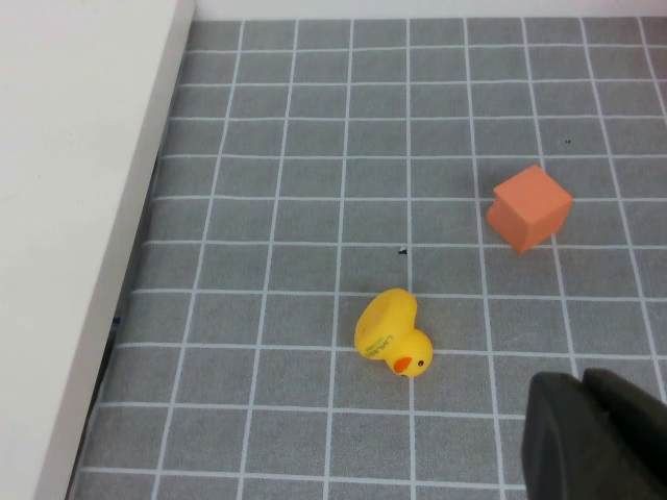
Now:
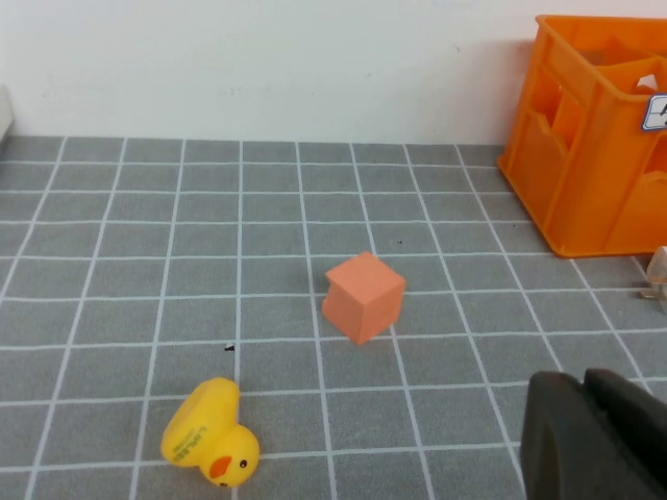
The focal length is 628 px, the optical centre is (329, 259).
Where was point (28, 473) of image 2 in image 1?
[253, 350]
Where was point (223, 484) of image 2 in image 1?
[404, 375]
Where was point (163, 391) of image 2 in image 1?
[349, 288]
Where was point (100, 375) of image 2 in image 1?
[298, 271]
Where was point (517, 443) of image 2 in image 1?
[663, 357]
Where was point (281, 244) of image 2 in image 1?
[448, 143]
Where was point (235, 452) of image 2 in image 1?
[414, 354]
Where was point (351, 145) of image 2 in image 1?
[523, 20]
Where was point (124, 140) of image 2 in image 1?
[296, 22]
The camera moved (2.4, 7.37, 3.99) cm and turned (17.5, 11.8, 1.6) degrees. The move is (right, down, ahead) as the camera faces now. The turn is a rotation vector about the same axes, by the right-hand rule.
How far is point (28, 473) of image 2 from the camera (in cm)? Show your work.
In image 1: (253, 350)
Lens distortion: small
Corrected for the turn = (253, 350) rotated by (-17.5, -11.8, -1.6) degrees = (106, 578)
Parallax in y = 578 - 473 = 105 px
Pixels from centre = 578 - 259 = 319 px
Depth = (focal length * move down - pixels from centre * move ahead) / parallax = (628 * 7.37 - 319 * 3.99) / 105 = (4628.36 - 1272.81) / 105 = 3355.55 / 105 = 32.0 cm
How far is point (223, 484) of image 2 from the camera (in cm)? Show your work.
In image 1: (404, 375)
Lens distortion: small
Corrected for the turn = (404, 375) rotated by (-17.5, -11.8, -1.6) degrees = (281, 591)
Parallax in y = 591 - 484 = 107 px
Pixels from centre = 591 - 259 = 332 px
Depth = (focal length * move down - pixels from centre * move ahead) / parallax = (628 * 7.37 - 332 * 3.99) / 107 = (4628.36 - 1324.68) / 107 = 3303.68 / 107 = 30.9 cm
